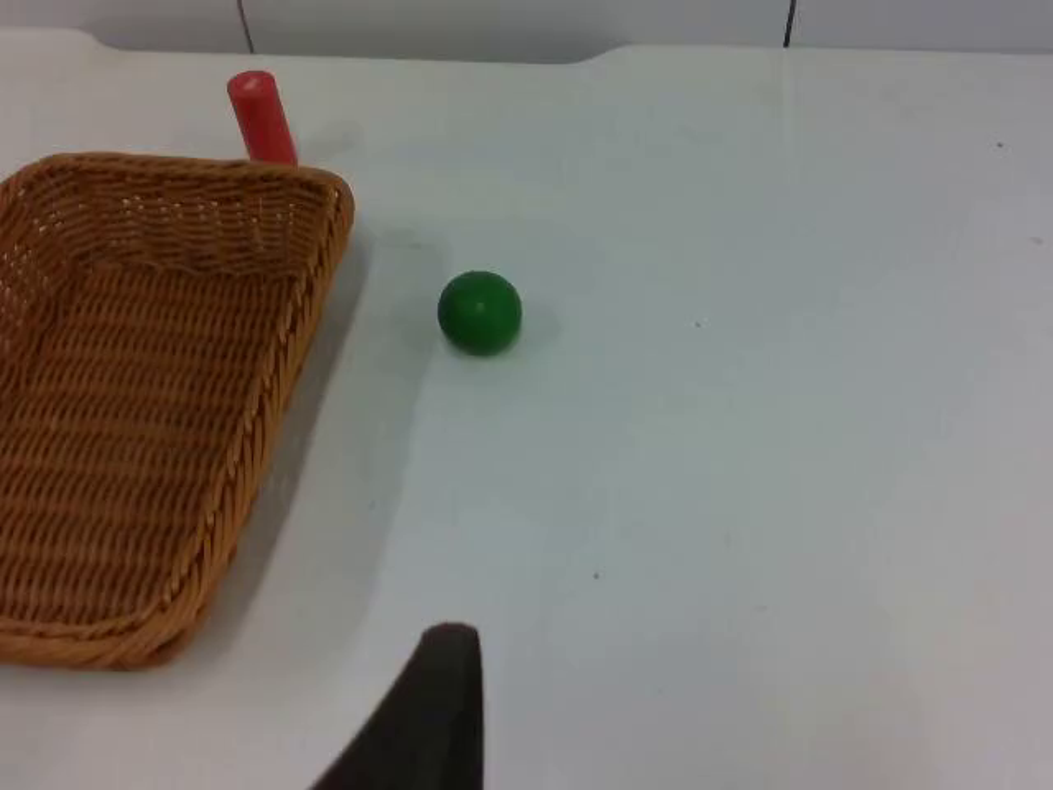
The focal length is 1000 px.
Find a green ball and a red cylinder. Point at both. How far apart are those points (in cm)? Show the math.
Green ball: at (477, 310), depth ≈ 49.3 cm
Red cylinder: at (259, 120), depth ≈ 59.8 cm
Difference across the image ≈ 18.2 cm
Depth difference = 59.8 − 49.3 = 10.5 cm
Total distance = √(difference across the image² + depth difference²) = √(18.2² + 10.5²) = 21.0 cm
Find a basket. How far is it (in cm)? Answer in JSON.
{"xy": [313, 313], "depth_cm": 48.3}
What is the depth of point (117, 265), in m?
0.565
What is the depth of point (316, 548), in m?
0.445
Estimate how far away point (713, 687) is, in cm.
39.4
